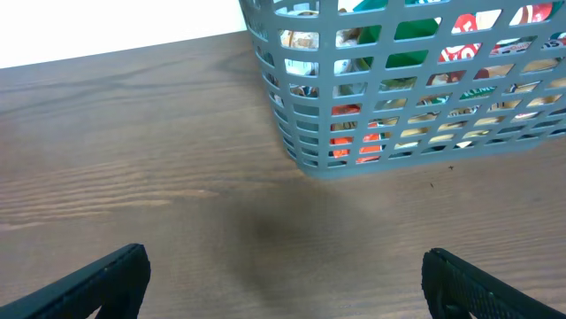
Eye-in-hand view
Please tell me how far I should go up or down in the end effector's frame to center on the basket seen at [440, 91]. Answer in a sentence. You'd move 2.3cm up.
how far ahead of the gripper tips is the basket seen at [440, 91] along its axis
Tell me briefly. 15.1cm forward.
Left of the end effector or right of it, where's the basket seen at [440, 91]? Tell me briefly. Right!
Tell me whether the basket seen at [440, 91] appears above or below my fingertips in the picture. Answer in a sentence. The basket seen at [440, 91] appears above the fingertips in the picture.
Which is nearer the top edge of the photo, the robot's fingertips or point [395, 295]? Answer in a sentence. The robot's fingertips are closer to the top edge than point [395, 295].
